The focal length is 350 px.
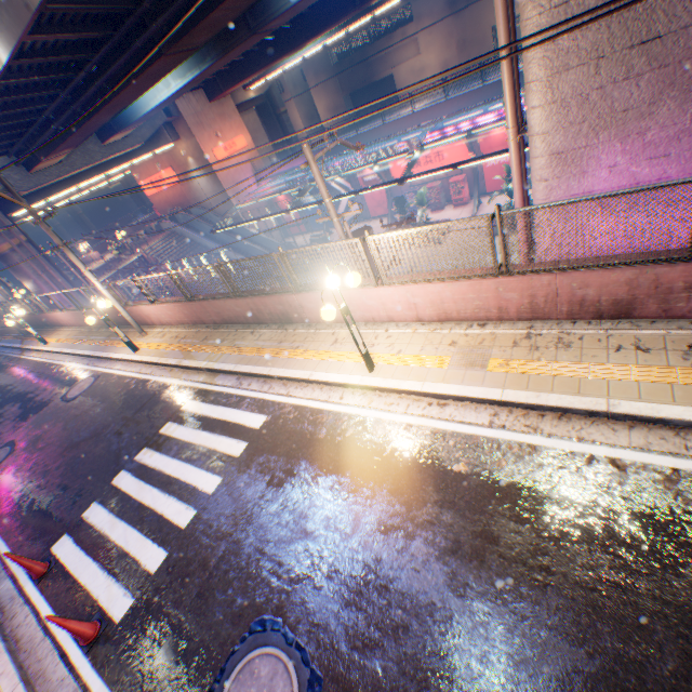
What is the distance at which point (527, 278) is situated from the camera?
6.07 m

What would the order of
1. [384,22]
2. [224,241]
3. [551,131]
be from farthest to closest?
[384,22] > [224,241] > [551,131]

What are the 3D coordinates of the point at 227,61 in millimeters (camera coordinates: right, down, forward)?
(-6229, -14989, 18203)

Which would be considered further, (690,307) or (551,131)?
(551,131)

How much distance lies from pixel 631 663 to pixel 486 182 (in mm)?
29001

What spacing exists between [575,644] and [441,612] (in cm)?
130

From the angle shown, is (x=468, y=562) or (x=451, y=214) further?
(x=451, y=214)

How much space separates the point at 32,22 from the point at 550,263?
15.3 metres

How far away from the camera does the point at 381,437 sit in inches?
243

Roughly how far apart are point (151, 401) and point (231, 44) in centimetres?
1711

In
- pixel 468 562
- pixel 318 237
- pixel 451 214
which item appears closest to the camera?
pixel 468 562

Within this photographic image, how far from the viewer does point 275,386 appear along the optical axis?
28.0 feet

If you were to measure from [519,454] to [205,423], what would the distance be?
22.7 feet

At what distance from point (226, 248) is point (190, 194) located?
28.2ft

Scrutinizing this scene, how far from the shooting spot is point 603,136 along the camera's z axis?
5.61m

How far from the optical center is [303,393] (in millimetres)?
7938

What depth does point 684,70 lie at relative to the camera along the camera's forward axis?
4.77m

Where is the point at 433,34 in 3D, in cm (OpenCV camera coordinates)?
(952, -3412, 3784)

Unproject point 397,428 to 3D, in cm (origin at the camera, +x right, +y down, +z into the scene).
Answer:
(92, 148, 619)

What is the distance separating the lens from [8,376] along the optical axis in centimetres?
1839

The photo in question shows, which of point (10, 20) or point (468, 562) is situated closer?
point (468, 562)

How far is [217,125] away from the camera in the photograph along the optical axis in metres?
32.3

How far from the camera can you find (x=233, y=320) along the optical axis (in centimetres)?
1161
